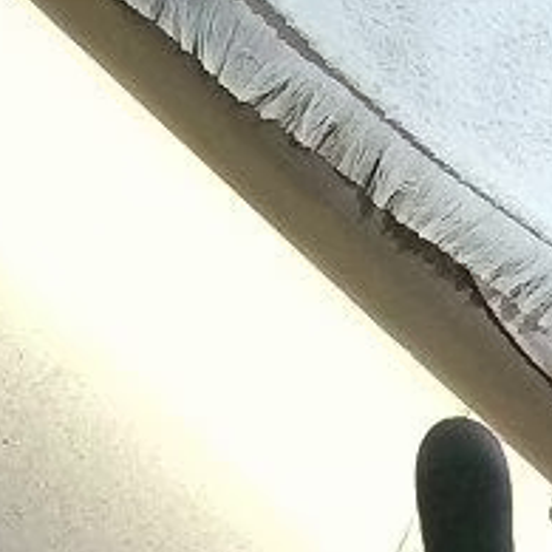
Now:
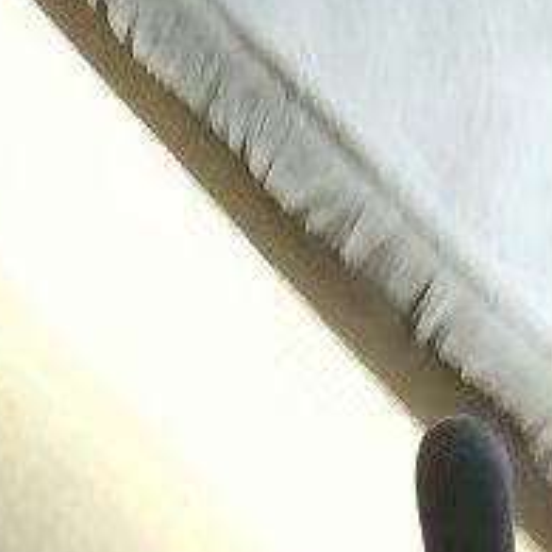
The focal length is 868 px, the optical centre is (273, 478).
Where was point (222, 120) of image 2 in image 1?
[173, 24]
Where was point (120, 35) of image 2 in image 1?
out of view
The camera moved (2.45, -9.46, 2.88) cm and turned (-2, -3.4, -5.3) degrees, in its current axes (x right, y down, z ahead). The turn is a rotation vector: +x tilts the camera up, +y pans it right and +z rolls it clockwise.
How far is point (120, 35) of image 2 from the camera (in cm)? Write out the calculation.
In image 1: out of view, so can't triangulate
Depth ≈ 51.2 cm
